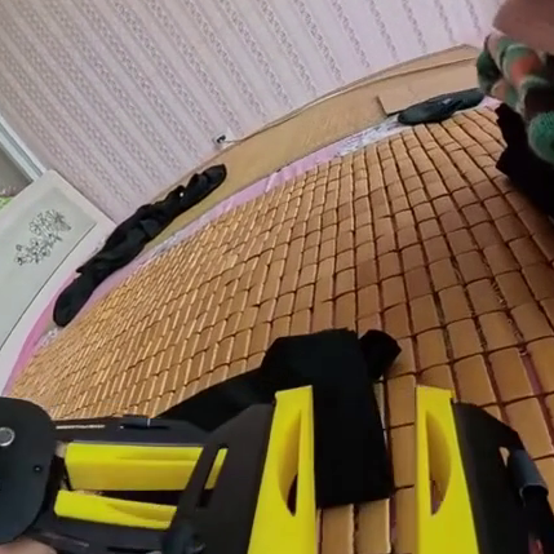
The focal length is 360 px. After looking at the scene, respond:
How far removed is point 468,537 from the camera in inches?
1.98

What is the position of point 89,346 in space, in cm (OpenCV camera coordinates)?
(-43.6, 13.2, 79.0)

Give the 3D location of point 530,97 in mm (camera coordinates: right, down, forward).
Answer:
(153, -133, 194)

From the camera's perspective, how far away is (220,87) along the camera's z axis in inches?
66.41

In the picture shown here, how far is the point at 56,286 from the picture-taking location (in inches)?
66.60

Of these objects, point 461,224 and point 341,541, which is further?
point 461,224

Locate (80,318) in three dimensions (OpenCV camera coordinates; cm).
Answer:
(-59.6, 8.8, 104.2)

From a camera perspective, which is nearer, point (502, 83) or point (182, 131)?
point (502, 83)

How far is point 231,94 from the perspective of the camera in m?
1.707

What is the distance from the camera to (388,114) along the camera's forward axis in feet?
2.644

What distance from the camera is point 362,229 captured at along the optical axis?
44.3cm

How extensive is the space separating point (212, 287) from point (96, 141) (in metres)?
1.789

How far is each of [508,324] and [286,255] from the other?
32.7cm

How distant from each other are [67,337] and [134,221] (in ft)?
1.466

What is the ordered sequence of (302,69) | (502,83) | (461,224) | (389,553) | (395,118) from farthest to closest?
(302,69)
(395,118)
(461,224)
(502,83)
(389,553)

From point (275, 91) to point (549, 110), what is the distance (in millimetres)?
1685

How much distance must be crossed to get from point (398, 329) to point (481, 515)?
233 mm

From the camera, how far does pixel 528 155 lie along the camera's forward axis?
297mm

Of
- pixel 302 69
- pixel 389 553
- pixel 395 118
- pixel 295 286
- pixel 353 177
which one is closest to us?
pixel 389 553

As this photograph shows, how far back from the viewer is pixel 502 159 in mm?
348

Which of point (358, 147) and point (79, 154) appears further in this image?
point (79, 154)

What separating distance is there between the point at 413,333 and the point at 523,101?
0.633 feet

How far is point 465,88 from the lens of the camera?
738 millimetres
